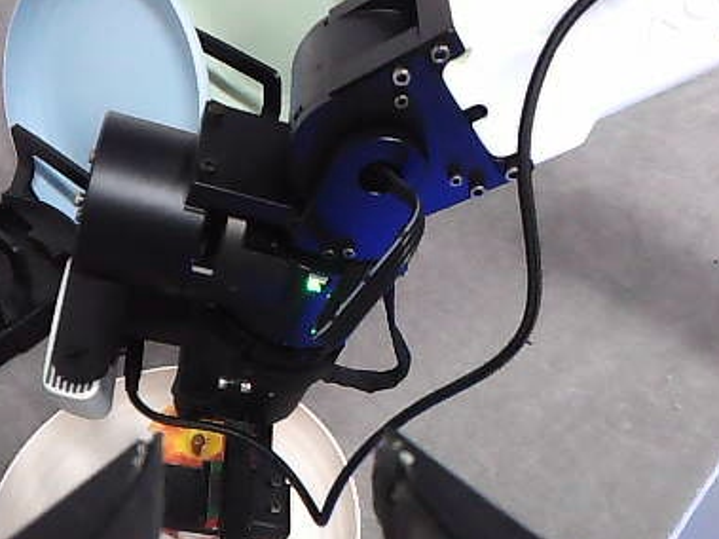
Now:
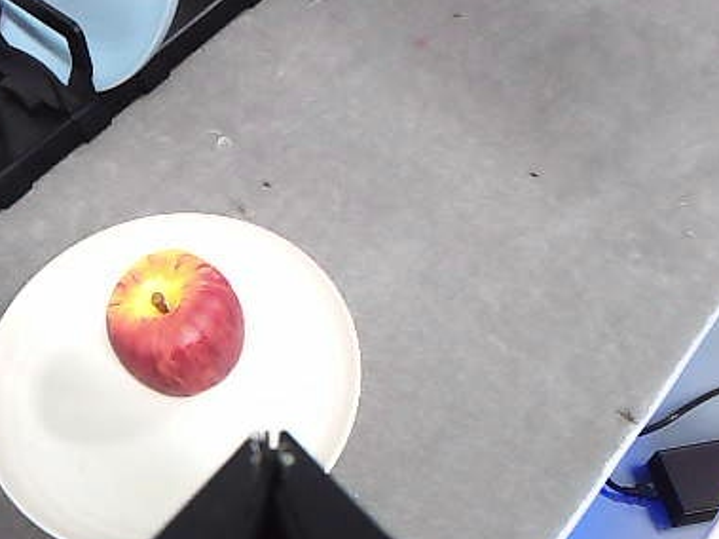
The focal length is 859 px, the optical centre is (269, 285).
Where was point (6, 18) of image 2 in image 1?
[40, 176]
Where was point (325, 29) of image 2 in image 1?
hidden
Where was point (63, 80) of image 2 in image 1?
hidden
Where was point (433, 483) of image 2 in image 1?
out of view
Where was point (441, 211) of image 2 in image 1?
[440, 373]
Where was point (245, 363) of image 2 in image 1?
hidden
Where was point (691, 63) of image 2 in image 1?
[674, 244]
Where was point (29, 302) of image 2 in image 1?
[40, 446]
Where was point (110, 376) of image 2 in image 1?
hidden
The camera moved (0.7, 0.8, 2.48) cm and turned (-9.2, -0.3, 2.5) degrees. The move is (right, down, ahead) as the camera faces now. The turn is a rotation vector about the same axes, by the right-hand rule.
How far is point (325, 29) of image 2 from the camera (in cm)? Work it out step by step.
Match in image 1: hidden, so can't triangulate
Depth ≈ 61.9 cm
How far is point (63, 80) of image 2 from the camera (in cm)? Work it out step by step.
Match in image 1: hidden, so can't triangulate
Depth ≈ 57.2 cm
